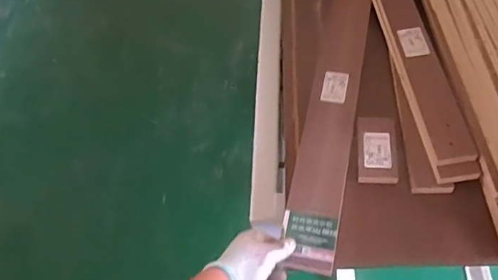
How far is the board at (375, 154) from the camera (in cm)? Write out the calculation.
Endpoints: (376, 117), (378, 184)
Actual size ~ 10.4 cm
Apparent size = sqrt((378 - 376)**2 + (184 - 117)**2) = 67 px
Focal length ~ 460 px
Distance = focal length * actual size / apparent size = 460 * 10.4 / 67 = 71.4 cm
